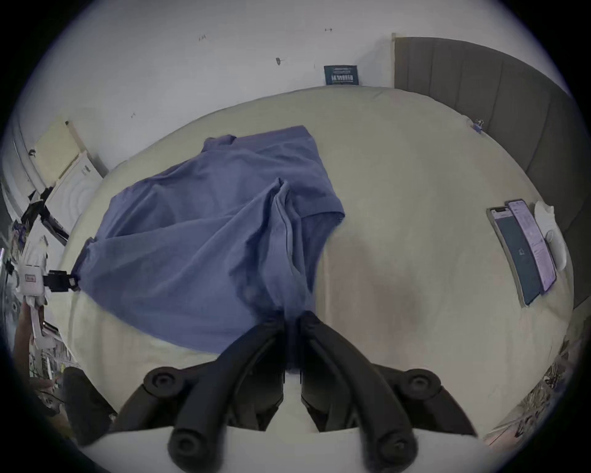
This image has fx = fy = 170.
How far back from the lens is the spot at pixel (321, 103)?
A: 43 centimeters
B: 111 centimeters
C: 178 centimeters
D: 69 centimeters
A
How far back from the lens is the spot at pixel (391, 313)?
A: 12 centimeters
B: 43 centimeters
C: 23 centimeters
A
How far back from the lens is the spot at pixel (306, 120)?
A: 5 centimeters
B: 18 centimeters
C: 9 centimeters
D: 34 centimeters
D
